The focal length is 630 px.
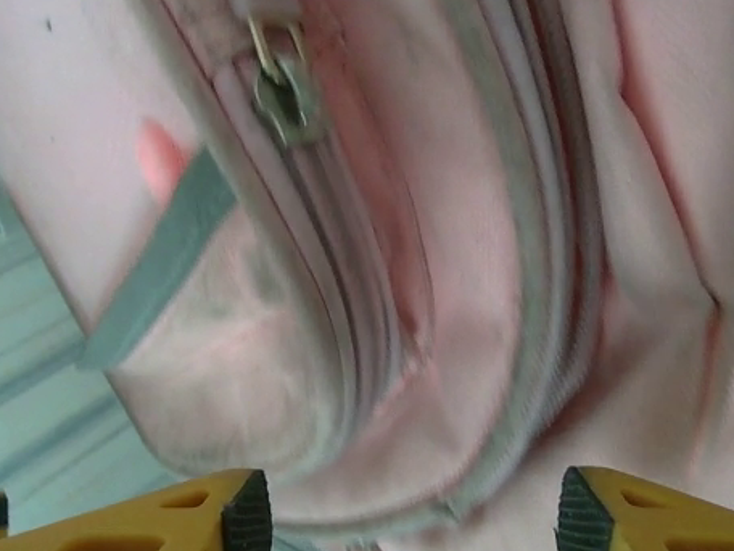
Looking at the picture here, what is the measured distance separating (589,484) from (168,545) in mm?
53

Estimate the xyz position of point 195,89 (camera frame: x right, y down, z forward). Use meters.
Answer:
(-0.024, -0.027, 0.092)

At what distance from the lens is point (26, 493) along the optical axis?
0.665m

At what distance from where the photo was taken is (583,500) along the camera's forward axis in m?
0.082

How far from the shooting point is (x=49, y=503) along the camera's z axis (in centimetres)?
67.4

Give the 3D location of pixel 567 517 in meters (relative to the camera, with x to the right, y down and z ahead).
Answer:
(0.029, 0.035, 0.090)

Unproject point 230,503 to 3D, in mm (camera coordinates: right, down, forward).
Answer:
(-17, 28, 80)

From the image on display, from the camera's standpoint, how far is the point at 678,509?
7.4cm

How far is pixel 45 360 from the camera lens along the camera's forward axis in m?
0.683

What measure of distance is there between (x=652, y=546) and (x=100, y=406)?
2.359 ft

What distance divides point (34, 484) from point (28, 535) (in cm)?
69.1

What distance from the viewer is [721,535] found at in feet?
0.226

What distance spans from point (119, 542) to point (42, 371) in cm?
68.3

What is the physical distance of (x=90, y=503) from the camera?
27.24 inches

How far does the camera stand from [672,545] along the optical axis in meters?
0.068

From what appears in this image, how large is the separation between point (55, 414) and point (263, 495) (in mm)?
677

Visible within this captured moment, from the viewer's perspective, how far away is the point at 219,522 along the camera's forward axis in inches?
2.99
